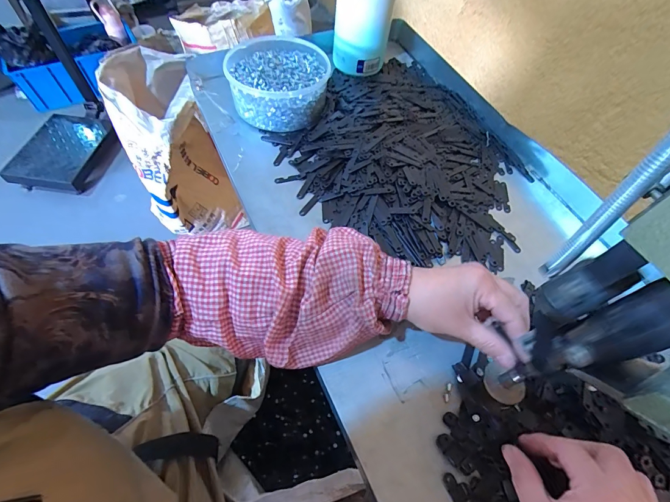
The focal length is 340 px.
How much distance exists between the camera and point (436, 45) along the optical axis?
5.135 feet

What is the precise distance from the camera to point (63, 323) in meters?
0.229

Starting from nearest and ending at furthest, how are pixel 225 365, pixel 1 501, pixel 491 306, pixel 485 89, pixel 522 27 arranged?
pixel 1 501
pixel 491 306
pixel 225 365
pixel 522 27
pixel 485 89

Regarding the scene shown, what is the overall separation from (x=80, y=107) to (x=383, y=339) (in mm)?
1955

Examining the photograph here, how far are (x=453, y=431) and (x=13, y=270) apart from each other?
356 mm

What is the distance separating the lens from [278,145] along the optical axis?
495mm

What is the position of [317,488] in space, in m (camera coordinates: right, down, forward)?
(-0.023, 0.316, 0.453)

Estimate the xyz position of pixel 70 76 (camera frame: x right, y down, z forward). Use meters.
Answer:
(-1.131, -0.747, 1.452)

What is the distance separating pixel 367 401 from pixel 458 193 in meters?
0.287

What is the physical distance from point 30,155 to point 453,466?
6.193 feet

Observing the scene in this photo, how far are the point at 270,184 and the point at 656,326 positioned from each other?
394 mm

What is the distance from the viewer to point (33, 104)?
63.35 inches

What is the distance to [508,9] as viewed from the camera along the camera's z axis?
47.26 inches

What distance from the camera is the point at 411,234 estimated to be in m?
0.410

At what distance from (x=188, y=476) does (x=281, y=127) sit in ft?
1.524

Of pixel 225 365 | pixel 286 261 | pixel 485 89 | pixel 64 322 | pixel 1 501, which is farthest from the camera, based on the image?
pixel 485 89

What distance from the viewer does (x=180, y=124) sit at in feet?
3.044

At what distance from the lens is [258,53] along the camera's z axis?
0.515 metres

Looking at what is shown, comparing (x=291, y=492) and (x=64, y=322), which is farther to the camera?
(x=291, y=492)

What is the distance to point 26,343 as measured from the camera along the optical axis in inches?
8.17

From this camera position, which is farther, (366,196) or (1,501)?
(366,196)

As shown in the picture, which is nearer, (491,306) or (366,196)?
(491,306)

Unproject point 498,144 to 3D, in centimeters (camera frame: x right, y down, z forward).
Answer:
(25.0, -16.2, 51.8)
